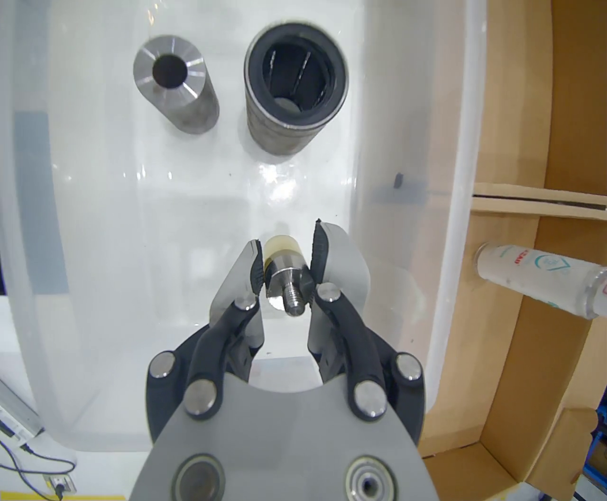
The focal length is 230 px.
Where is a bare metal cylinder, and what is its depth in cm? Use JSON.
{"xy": [171, 77], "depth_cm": 12.3}
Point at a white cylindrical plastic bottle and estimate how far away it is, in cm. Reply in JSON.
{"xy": [532, 265], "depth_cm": 16.9}
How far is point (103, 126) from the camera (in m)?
0.158
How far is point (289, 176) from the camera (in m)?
0.184
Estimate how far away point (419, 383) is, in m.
0.065
